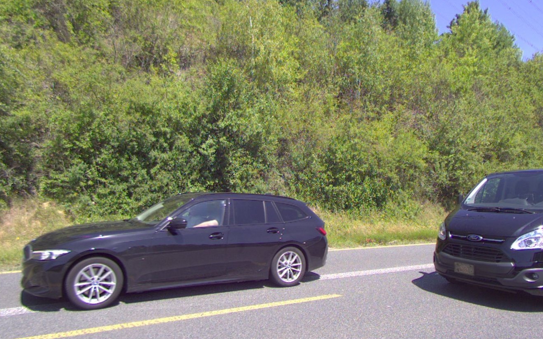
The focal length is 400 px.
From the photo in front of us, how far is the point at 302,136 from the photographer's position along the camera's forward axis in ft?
54.5

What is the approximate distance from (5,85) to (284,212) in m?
9.58

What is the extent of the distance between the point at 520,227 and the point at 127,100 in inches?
427

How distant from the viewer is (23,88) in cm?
1173

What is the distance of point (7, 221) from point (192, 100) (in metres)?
6.11

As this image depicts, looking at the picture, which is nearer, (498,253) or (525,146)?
(498,253)

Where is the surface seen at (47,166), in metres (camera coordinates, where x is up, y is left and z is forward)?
(0.06, 6.24, 11.31)

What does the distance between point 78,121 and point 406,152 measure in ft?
48.4

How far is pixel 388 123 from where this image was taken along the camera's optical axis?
20897 mm

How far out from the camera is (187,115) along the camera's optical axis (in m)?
12.7

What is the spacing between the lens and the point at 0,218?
10.0 meters

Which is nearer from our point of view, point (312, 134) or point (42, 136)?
point (42, 136)

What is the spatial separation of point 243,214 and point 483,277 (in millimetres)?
4461

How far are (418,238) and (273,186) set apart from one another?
17.8ft

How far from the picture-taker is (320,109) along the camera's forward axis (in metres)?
19.4

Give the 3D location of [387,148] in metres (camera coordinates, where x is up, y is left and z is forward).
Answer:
(0.86, -5.01, 17.43)

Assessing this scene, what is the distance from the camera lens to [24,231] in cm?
954

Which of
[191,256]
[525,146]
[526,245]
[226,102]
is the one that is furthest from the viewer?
[525,146]

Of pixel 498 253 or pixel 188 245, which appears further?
pixel 498 253

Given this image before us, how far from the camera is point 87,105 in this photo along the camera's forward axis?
11.6m

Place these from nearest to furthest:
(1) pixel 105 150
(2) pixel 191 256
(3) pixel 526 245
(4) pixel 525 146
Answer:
(2) pixel 191 256 < (3) pixel 526 245 < (1) pixel 105 150 < (4) pixel 525 146

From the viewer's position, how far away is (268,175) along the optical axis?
46.9ft

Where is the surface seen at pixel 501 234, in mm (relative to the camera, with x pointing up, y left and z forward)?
(-998, -3668, 6363)
